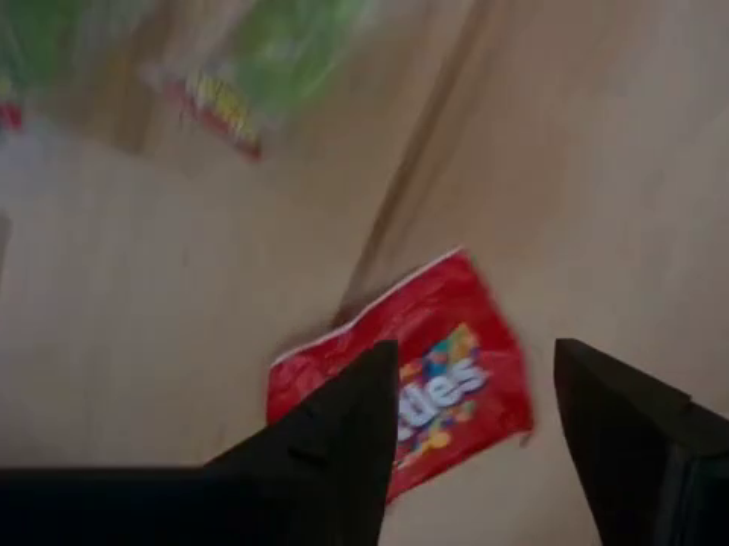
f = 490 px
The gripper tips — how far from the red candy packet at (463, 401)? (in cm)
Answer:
4.9
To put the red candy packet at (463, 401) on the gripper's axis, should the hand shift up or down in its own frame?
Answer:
down
